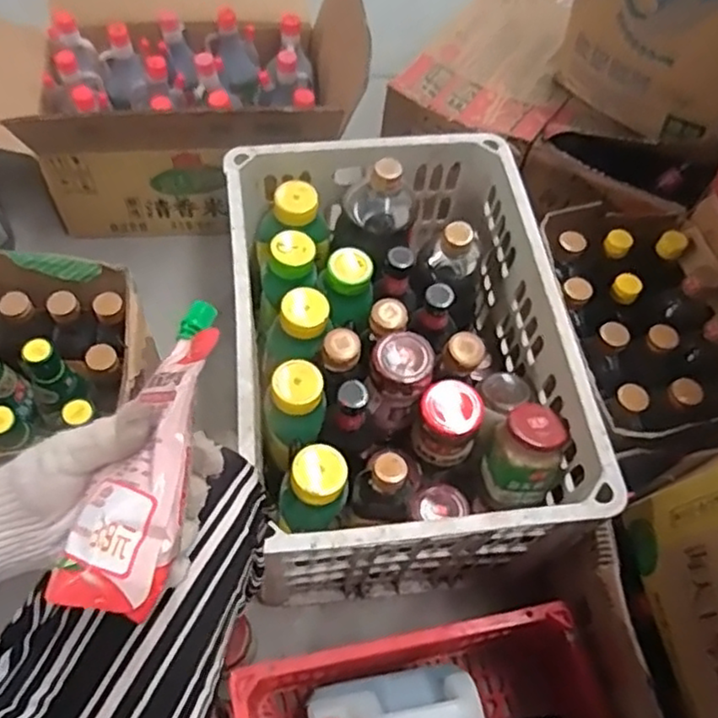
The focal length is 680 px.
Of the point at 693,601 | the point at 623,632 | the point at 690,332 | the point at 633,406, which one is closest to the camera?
the point at 693,601

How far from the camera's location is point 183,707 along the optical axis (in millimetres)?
399

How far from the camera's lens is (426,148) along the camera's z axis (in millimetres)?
849

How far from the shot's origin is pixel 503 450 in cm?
71.5

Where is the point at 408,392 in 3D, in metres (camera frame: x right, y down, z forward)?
(0.052, 0.036, 0.724)

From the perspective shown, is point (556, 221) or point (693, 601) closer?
point (693, 601)

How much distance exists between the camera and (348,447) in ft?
2.45

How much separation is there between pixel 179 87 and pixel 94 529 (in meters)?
0.85

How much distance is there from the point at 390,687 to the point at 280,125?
65.7 cm

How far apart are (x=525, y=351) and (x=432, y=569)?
283 millimetres

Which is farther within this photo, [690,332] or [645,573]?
[690,332]

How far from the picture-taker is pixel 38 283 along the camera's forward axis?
2.409 feet

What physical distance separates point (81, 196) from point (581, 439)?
76.1 cm

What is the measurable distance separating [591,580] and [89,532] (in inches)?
20.55

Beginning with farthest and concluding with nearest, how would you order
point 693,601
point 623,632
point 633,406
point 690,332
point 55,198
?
point 55,198 → point 690,332 → point 633,406 → point 623,632 → point 693,601

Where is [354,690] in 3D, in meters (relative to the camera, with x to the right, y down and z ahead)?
(-0.005, 0.306, 0.624)

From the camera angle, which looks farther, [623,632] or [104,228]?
[104,228]

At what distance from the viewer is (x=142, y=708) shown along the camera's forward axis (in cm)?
38.4

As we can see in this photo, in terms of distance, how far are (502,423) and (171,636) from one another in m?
0.44

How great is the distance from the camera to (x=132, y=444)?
0.36m

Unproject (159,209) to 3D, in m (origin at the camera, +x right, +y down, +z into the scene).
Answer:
(-0.308, -0.231, 1.024)

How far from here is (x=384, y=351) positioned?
71.7 centimetres

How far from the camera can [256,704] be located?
73.7 centimetres
